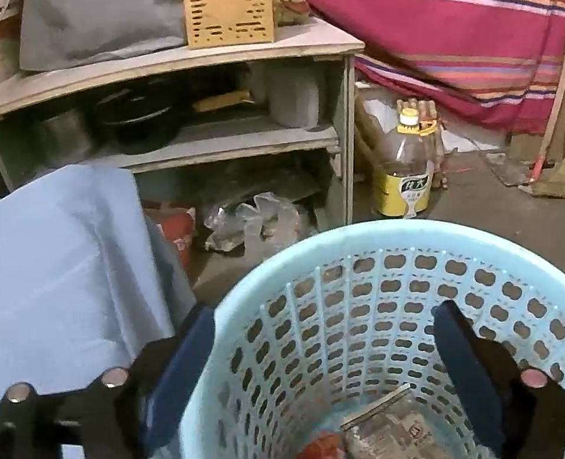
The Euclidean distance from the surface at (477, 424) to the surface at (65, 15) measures 82 centimetres.
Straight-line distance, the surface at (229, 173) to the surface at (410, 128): 49 centimetres.
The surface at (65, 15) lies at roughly 54 centimetres from the camera.
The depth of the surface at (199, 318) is 10 centimetres.
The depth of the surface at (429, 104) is 99 centimetres.
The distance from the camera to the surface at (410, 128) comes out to 85 centimetres.
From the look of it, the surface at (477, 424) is 7 centimetres from the camera.
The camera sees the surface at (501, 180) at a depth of 115 centimetres.
